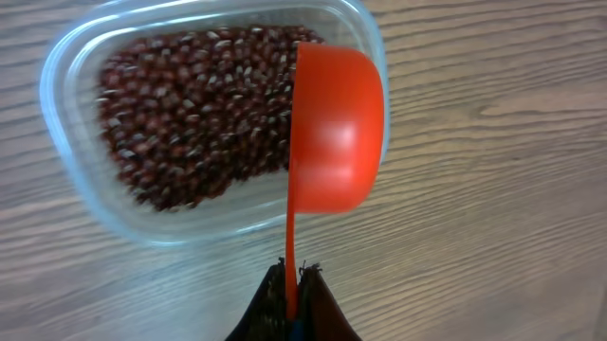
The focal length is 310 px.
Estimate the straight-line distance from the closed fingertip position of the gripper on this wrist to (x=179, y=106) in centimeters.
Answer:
11.7

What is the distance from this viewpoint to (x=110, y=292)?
0.234 metres

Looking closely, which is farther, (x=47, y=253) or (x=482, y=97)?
(x=482, y=97)

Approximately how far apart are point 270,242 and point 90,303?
143mm

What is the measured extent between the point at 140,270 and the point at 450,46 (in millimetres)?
303

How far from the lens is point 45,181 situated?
197 millimetres

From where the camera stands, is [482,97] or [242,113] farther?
[482,97]

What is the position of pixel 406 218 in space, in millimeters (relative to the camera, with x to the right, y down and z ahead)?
(101, 47, 293)

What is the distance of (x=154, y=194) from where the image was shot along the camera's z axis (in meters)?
0.167

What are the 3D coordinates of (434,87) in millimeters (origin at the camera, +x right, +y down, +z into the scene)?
(112, -68, 256)

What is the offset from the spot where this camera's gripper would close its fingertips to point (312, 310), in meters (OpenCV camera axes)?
(0.003, -0.004, -0.028)

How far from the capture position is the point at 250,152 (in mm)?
194

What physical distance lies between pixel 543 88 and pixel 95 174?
14.45 inches

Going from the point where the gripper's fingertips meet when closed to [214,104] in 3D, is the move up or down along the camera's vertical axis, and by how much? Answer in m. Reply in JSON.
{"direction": "up", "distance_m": 0.071}

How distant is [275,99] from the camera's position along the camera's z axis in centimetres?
18.9

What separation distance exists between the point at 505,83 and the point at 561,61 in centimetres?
6.4

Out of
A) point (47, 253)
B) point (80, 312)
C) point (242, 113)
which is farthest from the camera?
point (80, 312)

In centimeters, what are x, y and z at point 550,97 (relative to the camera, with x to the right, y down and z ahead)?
(24.2, -7.0, 29.5)

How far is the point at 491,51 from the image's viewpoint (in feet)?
0.856

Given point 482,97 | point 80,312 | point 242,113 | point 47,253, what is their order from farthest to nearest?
1. point 482,97
2. point 80,312
3. point 47,253
4. point 242,113

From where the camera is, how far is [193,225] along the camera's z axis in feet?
0.774

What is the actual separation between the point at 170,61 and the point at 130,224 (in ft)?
0.287

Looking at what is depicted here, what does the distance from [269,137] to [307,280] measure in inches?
5.08

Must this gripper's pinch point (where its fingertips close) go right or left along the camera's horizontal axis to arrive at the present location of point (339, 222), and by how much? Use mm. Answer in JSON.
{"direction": "right", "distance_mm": 34}

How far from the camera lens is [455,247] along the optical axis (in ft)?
1.069

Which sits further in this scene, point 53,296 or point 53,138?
point 53,296

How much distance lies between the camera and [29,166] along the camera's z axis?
192 mm
